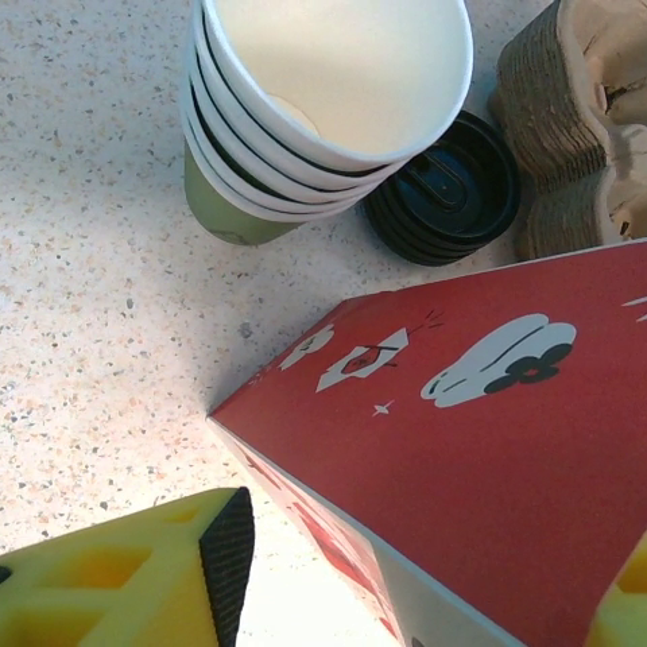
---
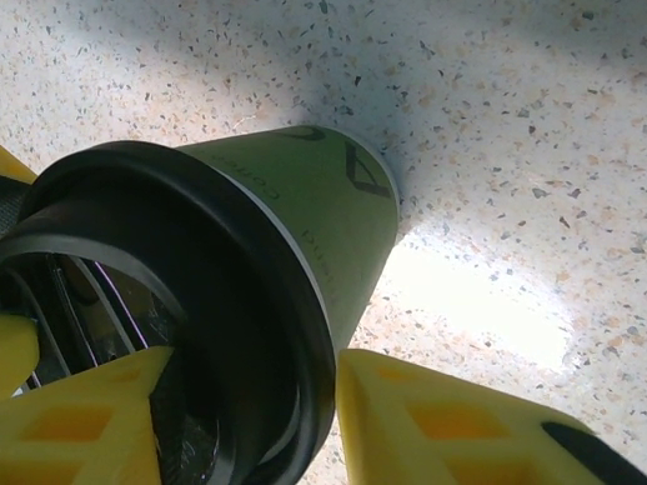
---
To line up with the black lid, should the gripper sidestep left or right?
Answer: Left.
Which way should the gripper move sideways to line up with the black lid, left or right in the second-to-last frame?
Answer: Right.
